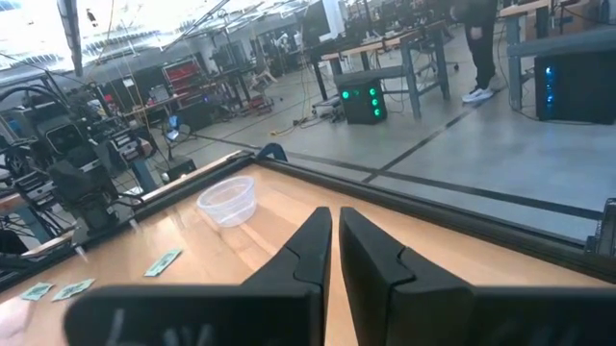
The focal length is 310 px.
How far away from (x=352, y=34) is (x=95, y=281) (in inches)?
140.91

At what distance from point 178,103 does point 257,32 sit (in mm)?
1530

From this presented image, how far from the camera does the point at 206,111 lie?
15.113 ft

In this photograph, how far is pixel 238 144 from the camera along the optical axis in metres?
3.917

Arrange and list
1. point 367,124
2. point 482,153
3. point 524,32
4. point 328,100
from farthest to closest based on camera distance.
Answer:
point 328,100, point 367,124, point 524,32, point 482,153

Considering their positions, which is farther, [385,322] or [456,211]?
[456,211]

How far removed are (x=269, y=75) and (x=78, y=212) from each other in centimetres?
437.2

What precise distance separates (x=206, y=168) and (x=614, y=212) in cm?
79.7

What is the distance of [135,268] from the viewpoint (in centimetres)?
51.9

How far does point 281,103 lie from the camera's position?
4.876 metres

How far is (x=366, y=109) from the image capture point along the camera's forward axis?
3.577m

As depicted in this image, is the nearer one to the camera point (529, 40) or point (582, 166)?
point (582, 166)

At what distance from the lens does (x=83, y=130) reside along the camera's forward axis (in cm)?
54.0

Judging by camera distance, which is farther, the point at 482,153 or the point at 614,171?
the point at 482,153

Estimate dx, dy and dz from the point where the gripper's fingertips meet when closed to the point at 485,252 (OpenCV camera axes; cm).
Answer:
(17.4, 6.3, 21.1)

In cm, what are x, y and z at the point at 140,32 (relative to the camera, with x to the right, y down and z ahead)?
(-217.9, -184.7, 404.7)

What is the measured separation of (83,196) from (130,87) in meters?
4.113

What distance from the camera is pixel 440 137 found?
2.862 meters

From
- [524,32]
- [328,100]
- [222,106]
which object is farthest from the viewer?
[222,106]

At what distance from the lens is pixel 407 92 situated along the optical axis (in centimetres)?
359.7

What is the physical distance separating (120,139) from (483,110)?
11.076ft

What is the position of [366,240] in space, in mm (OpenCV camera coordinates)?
(15, 17, 79)

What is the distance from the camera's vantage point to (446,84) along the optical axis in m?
3.750

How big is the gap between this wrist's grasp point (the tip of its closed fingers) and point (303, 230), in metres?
0.028

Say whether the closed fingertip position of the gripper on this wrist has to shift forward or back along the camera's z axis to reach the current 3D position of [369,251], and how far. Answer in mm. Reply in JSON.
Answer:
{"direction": "back", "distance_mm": 34}

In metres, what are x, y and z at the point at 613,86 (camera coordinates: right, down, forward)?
(2.101, -0.591, 2.120)

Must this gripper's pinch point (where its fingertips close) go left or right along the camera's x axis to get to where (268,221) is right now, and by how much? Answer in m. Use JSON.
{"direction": "left", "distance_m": 0.076}
